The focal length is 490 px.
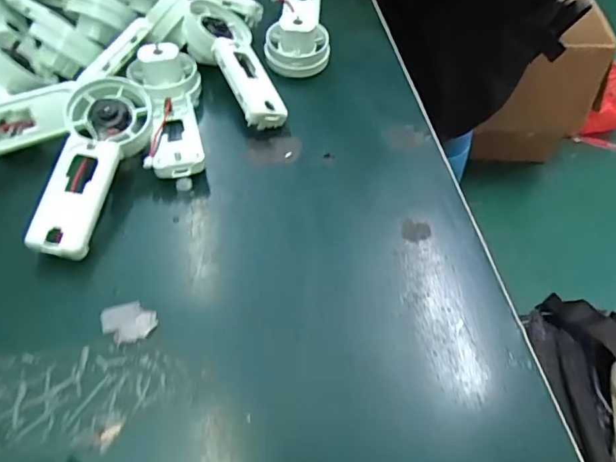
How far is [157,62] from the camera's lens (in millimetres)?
274

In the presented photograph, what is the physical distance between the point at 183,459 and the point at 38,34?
232 millimetres

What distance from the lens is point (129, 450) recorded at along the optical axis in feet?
0.582

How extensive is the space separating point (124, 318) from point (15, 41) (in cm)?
18.5

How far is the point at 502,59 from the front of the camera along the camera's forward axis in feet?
1.994

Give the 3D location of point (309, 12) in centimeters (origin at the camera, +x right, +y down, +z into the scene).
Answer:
(0.1, -15.8, 36.0)

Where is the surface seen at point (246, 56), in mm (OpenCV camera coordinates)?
(-36, -101, 288)

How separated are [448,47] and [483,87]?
0.106 meters

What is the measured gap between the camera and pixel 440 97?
609mm

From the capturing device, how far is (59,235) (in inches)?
8.45

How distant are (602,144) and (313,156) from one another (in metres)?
1.315

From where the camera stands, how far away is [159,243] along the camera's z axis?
23.5 cm

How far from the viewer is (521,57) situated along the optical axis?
2.061 ft

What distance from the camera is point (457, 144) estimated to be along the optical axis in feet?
2.386

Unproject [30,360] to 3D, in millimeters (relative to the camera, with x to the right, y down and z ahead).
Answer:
(-110, 51, 196)

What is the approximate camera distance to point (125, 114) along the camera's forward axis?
24.7 cm

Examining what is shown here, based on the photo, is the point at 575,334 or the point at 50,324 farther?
the point at 575,334

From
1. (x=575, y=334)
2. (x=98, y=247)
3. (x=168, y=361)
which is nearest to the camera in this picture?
(x=168, y=361)

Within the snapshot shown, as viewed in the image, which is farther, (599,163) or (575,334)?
(599,163)

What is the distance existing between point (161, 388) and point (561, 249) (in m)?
1.392

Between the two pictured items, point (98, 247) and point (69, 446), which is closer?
point (69, 446)

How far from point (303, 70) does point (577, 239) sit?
129.4cm

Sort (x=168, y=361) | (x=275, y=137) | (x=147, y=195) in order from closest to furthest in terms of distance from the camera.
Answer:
1. (x=168, y=361)
2. (x=147, y=195)
3. (x=275, y=137)
